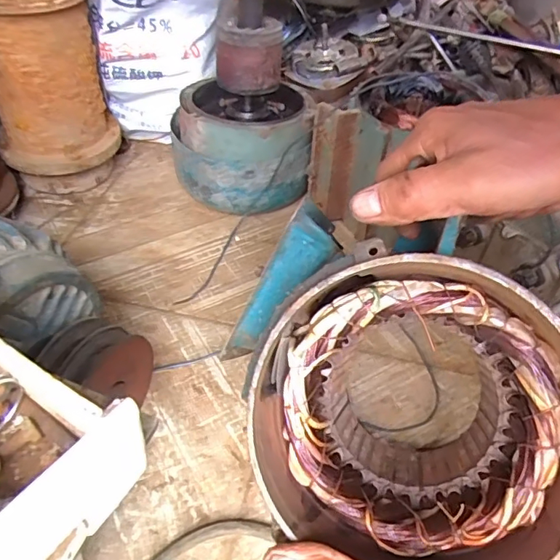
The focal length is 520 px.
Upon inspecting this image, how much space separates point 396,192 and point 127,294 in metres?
0.403

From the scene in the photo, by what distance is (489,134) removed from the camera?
24.9 centimetres

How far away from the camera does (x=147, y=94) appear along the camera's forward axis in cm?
73.3

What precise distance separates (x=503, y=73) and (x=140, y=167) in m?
0.526

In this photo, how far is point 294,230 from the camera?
1.065ft

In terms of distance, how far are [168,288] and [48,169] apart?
234 millimetres

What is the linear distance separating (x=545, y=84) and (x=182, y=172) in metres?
0.499

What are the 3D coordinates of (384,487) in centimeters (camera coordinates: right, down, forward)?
(6.3, 12.4, 30.9)

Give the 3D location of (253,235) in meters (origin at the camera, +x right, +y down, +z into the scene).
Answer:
(-0.034, -0.057, 0.660)

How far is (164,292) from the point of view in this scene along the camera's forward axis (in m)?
0.586

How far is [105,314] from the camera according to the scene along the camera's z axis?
1.831 feet

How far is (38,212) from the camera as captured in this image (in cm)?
69.4

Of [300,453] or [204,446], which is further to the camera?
[204,446]

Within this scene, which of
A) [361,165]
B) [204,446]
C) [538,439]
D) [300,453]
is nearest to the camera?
[538,439]

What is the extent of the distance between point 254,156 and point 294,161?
0.057 meters

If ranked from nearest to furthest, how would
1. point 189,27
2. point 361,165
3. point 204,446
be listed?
point 204,446
point 361,165
point 189,27

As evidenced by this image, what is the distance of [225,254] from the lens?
0.636m

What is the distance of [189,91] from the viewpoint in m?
0.664

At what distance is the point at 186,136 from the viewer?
0.638 metres

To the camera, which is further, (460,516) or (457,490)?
(457,490)

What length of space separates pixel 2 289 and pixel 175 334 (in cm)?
22.2

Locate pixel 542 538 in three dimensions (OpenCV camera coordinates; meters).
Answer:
(0.123, 0.121, 0.242)

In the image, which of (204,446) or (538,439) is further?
(204,446)
